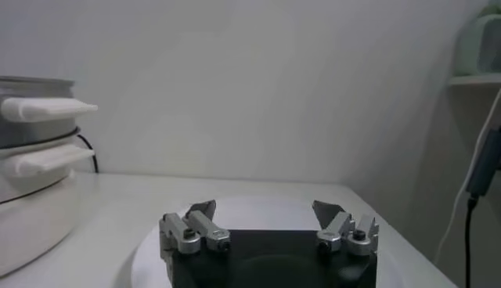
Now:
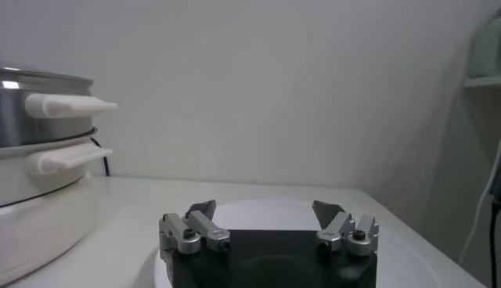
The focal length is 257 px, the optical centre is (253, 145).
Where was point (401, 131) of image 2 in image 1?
[386, 129]
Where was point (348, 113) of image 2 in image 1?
[334, 111]
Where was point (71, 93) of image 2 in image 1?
[50, 96]
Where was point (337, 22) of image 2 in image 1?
[324, 20]
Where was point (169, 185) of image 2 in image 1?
[157, 182]
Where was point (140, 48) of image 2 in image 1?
[127, 45]
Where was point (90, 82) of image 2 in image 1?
[70, 84]
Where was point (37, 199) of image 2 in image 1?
[17, 201]
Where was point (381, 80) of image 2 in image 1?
[367, 78]
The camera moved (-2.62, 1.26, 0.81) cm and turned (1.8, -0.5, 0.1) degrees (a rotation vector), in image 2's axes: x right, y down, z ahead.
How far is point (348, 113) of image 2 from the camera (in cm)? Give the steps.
Match in image 1: (334, 111)
Lens distortion: small
Corrected for the turn = (334, 111) rotated by (-1.8, 0.5, -0.1) degrees = (336, 119)
Parallax in x = 336 - 348 = -12 px
Pixels from centre = 336 - 253 = 83 px
Depth = (focal length * move right - pixels from centre * move ahead) / parallax = (257 * (-2.62) - 83 * 0.81) / (-12) = (-673.34 - 67.23) / (-12) = -740.57 / (-12) = 61.7 cm
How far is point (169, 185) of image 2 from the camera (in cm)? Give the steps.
Match in image 1: (157, 182)
Lens distortion: small
Corrected for the turn = (157, 182) rotated by (-1.8, 0.5, -0.1) degrees = (159, 190)
Parallax in x = 159 - 169 = -10 px
Pixels from centre = 159 - 253 = -94 px
Depth = (focal length * move right - pixels from centre * move ahead) / parallax = (257 * (-2.62) - (-94) * 0.81) / (-10) = (-673.34 - (-76.14)) / (-10) = -597.2 / (-10) = 59.7 cm
